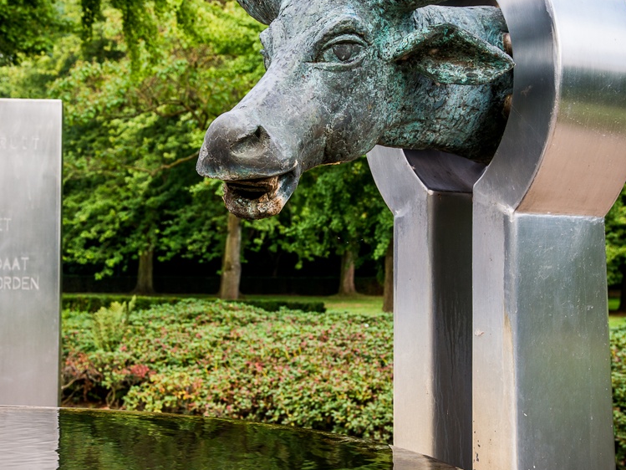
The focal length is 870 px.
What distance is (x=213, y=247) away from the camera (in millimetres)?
35183

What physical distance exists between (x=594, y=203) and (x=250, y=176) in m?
1.15

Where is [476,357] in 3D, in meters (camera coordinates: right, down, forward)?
(0.46, 0.34, 2.49)

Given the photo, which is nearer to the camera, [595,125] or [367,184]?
[595,125]

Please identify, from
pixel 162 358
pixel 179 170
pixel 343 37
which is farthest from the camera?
pixel 179 170

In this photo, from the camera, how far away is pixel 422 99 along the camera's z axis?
239 cm

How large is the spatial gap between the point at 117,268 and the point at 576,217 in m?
41.6

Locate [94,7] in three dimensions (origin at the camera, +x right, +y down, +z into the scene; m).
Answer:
(-3.49, -3.65, 13.78)

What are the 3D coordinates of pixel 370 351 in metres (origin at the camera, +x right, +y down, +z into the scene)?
(0.58, 1.19, 8.98)

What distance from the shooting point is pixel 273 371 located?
8.18 meters

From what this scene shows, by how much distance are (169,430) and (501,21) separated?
1525 millimetres

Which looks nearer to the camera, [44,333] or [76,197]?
[44,333]

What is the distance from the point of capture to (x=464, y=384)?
280 cm

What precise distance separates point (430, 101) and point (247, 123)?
2.30 ft

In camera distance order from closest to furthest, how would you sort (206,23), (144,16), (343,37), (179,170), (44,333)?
(343,37) < (44,333) < (144,16) < (206,23) < (179,170)

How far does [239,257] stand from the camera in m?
27.9

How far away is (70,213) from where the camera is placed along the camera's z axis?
29.2 meters

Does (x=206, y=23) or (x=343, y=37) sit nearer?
(x=343, y=37)

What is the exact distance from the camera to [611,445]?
8.39 feet

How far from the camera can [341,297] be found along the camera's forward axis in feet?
121

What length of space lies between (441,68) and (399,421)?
4.14 ft

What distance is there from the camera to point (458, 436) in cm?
277

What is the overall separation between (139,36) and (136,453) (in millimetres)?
12398
